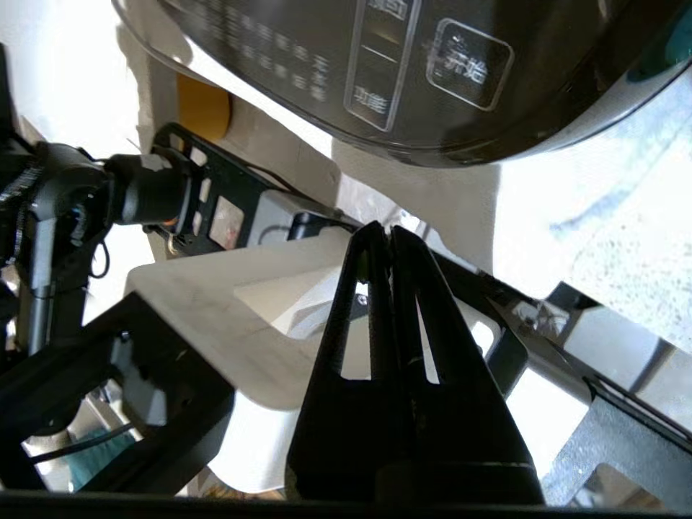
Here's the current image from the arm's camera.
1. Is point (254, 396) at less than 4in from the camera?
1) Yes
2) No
2
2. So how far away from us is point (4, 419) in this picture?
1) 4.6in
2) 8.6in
2
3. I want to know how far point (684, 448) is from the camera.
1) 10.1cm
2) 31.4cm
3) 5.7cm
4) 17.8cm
2
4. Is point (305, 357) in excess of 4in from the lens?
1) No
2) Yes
2
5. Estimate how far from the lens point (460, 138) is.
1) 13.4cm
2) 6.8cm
1
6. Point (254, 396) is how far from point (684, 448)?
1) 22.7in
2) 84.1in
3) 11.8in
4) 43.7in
3
